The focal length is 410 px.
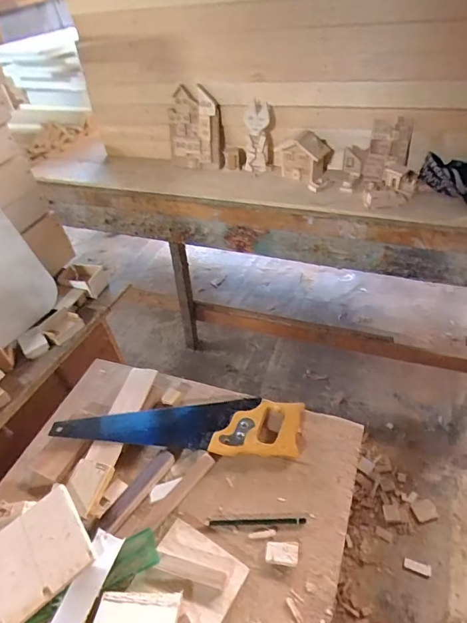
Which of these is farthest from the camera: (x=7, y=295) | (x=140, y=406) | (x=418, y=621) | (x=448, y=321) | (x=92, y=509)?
(x=448, y=321)

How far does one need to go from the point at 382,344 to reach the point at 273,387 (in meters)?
0.463

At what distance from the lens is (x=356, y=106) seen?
1254 mm

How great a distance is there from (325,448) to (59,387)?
63.2 centimetres

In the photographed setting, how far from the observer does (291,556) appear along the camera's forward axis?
526mm

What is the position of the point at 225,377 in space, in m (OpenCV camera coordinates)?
(-0.032, 0.277, 1.727)

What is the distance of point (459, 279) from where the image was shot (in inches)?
47.01

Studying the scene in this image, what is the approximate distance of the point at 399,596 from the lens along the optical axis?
1.132m

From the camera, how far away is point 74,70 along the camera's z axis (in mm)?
1761

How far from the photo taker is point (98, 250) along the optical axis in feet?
8.469

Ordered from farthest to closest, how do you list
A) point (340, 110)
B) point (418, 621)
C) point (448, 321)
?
point (448, 321), point (340, 110), point (418, 621)

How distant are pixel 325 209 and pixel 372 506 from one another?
0.935 metres

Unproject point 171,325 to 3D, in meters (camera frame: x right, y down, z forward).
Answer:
(-0.294, 0.064, 1.950)

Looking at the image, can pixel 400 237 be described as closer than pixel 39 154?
Yes

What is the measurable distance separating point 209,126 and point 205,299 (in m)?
0.928

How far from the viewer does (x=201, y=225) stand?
54.59 inches

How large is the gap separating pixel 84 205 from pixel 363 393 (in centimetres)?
127.8

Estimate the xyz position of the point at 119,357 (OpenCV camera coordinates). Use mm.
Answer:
(-288, 115, 1042)

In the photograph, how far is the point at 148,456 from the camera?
66.3cm

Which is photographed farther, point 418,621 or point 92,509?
point 418,621

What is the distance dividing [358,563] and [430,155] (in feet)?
3.952

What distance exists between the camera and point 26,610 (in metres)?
0.503

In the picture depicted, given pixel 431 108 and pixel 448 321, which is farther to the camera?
pixel 448 321
